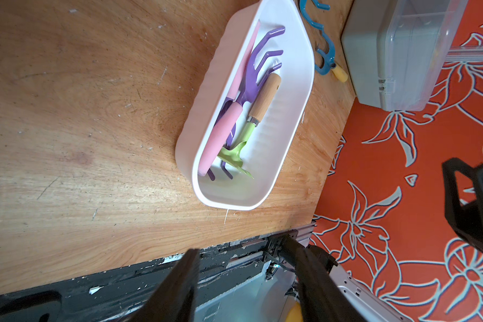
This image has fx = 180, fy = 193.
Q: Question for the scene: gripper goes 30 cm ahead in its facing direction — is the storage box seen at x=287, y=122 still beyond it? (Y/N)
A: N
